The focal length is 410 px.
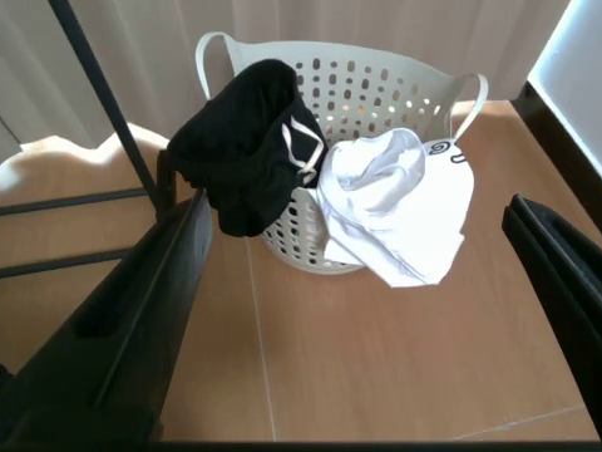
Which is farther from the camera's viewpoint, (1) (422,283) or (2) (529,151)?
(2) (529,151)

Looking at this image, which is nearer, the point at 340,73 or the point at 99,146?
the point at 340,73

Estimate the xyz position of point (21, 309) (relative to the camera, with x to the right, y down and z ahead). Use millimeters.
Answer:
(-549, 165, 845)

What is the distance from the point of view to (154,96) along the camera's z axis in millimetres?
962

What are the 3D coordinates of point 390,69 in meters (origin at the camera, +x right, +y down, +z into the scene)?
(0.179, -0.310, 0.800)

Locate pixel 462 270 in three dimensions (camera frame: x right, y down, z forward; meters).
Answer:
(0.359, 0.098, 0.885)

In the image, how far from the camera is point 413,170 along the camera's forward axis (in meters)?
0.56

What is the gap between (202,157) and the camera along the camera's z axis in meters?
0.59

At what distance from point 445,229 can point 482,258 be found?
0.42 metres

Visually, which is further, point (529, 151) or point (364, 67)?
point (529, 151)

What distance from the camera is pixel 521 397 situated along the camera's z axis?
0.74m

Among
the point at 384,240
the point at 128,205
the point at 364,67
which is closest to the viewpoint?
the point at 384,240

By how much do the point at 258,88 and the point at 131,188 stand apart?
1.709 ft

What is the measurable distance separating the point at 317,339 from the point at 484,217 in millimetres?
508

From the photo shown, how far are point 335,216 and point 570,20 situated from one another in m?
0.89

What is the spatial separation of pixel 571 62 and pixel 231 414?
111.6 cm

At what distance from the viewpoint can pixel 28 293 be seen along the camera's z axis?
2.841 ft

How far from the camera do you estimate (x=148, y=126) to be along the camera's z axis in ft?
3.46

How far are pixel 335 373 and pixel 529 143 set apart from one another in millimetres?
855

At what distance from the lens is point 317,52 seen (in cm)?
80.8

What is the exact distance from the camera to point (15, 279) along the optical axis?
88.3 cm

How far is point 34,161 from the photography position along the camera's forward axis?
3.507 ft

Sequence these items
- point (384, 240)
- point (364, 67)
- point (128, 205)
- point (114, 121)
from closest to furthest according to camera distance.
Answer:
point (384, 240) < point (114, 121) < point (364, 67) < point (128, 205)
